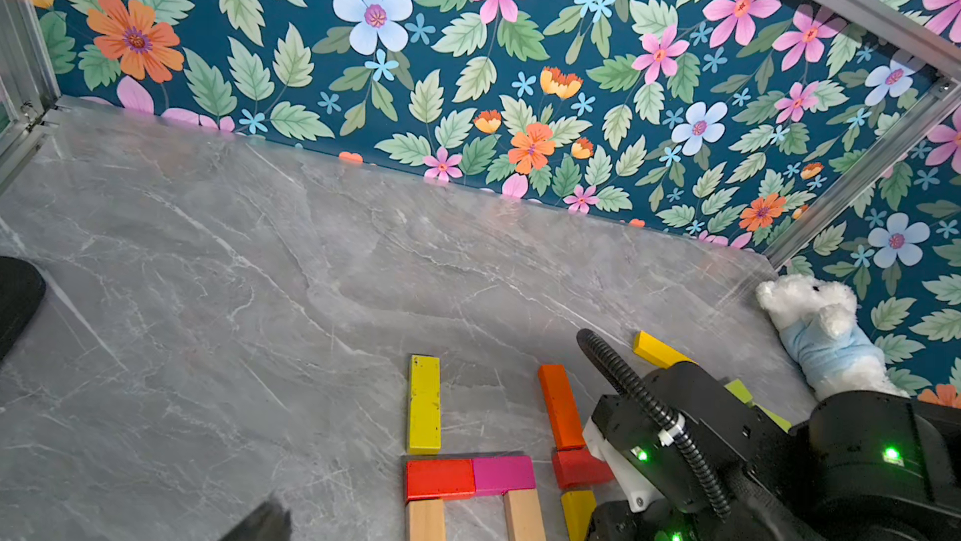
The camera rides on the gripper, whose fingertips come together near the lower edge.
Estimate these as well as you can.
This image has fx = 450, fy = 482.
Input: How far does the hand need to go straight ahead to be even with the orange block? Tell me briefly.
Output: The orange block is 306 mm ahead.
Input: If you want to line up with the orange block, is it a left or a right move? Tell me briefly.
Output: The orange block? right.
